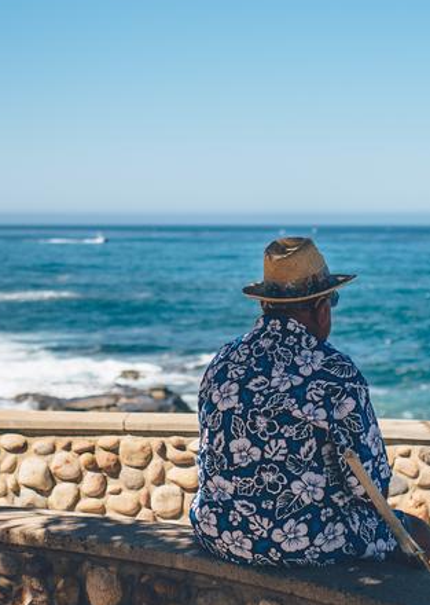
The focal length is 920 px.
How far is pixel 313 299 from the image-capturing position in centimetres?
299

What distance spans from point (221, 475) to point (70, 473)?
262 cm

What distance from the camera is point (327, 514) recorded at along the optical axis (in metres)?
2.92

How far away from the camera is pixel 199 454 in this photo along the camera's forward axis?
10.1 ft

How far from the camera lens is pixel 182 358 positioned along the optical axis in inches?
956

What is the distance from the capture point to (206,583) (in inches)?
122

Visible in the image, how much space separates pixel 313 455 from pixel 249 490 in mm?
228

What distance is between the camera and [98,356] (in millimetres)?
24256

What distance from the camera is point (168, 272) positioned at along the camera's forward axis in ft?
180

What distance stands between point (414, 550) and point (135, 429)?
2.57 m

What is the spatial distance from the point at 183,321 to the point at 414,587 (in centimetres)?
2973

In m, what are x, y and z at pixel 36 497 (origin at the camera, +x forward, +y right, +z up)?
(5.36, -1.03, -1.12)

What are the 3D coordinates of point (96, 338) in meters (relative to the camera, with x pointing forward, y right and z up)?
(27.90, -3.57, -1.10)

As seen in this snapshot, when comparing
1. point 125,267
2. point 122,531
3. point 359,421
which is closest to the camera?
point 359,421

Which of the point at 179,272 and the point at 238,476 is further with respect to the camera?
the point at 179,272

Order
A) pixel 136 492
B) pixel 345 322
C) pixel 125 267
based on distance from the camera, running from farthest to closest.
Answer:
pixel 125 267 → pixel 345 322 → pixel 136 492

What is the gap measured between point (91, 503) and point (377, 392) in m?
15.3

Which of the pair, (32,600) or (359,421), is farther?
(32,600)

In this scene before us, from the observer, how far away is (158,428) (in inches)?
208

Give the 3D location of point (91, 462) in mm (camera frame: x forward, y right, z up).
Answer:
(5352, -712, -918)

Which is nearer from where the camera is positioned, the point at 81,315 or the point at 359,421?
the point at 359,421

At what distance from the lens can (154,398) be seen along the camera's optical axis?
15.9m

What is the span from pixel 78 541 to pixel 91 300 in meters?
35.9
